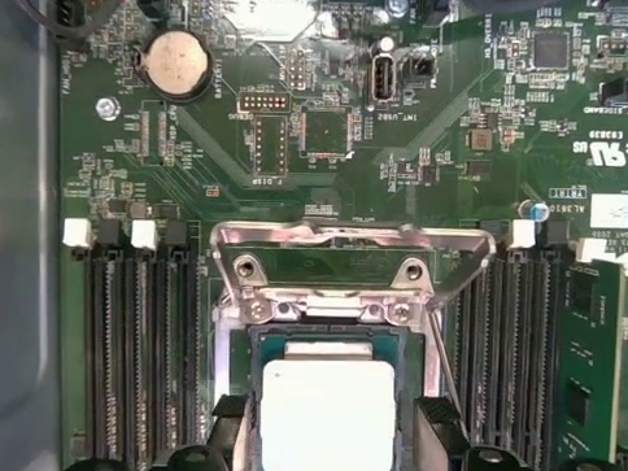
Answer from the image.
How far away from the viewer does the cpu at 328,424 sit? 171 millimetres
Estimate depth: the green motherboard at 344,132. 171 millimetres
Camera distance of pixel 113,66? 167 millimetres
